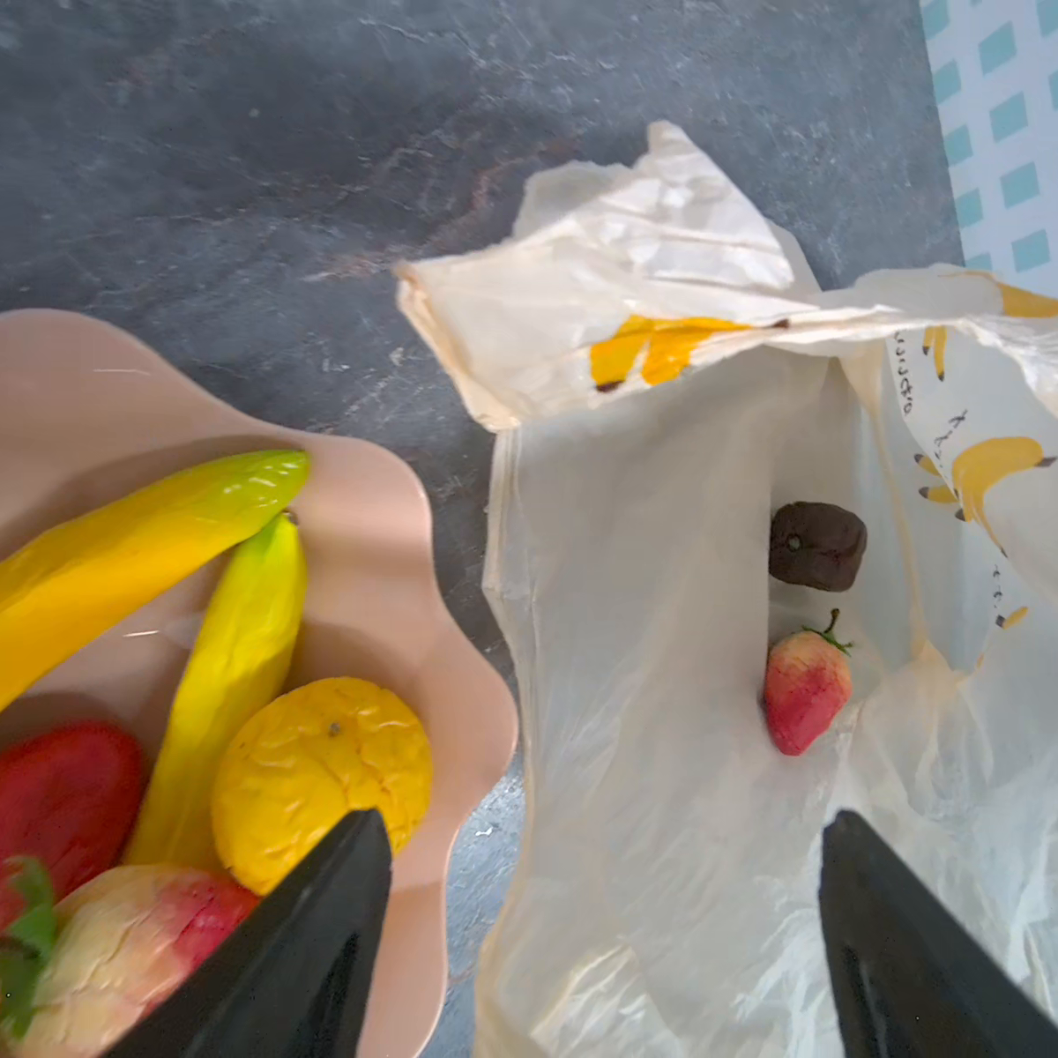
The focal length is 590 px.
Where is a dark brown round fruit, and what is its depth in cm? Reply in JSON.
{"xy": [819, 546], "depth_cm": 37.5}
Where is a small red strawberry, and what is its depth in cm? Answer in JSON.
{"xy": [808, 682], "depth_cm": 35.8}
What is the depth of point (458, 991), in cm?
27.1
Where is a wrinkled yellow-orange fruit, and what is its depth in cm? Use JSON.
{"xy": [324, 778], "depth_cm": 17.6}
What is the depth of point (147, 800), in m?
0.196
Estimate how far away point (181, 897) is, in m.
0.156
